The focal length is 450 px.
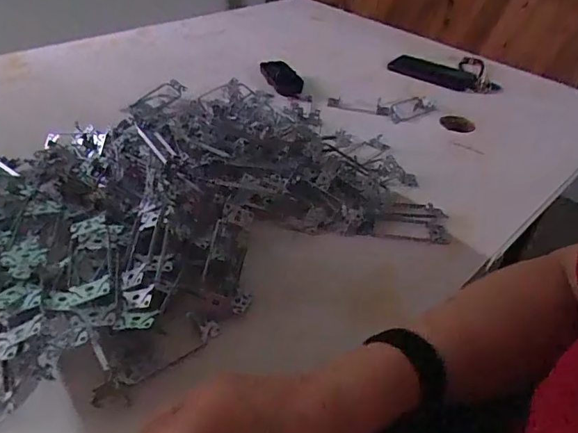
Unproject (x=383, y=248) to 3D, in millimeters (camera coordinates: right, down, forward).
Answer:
(106, 36, 508)

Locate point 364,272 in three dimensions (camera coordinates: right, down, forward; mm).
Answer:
(81, 60, 482)

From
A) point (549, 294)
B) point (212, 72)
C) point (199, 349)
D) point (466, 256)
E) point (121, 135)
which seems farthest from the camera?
point (212, 72)

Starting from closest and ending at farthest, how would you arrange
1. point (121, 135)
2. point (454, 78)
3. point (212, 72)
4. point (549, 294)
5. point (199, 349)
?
point (549, 294)
point (199, 349)
point (121, 135)
point (454, 78)
point (212, 72)

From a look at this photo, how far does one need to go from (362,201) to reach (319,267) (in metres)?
0.11

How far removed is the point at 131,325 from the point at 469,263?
1.174 ft

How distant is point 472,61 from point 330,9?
1.167 ft

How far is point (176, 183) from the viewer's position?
1.690 ft

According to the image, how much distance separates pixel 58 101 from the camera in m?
0.75

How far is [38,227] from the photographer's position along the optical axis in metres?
0.47

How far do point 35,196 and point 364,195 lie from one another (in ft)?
1.23

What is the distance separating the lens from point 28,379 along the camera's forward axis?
0.36m

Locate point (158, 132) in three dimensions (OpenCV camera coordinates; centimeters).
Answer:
(-16.4, -10.6, 57.2)

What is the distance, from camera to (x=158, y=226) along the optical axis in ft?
1.39

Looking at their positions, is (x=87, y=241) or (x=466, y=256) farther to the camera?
(x=466, y=256)

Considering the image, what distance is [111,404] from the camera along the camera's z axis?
360 millimetres

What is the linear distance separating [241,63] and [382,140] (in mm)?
420

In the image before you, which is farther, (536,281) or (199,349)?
(199,349)

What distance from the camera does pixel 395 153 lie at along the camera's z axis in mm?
670

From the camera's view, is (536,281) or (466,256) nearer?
(536,281)

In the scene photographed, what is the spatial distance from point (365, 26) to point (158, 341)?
1013mm

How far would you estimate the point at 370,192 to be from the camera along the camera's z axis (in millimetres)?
559

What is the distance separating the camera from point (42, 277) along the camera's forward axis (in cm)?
41.0
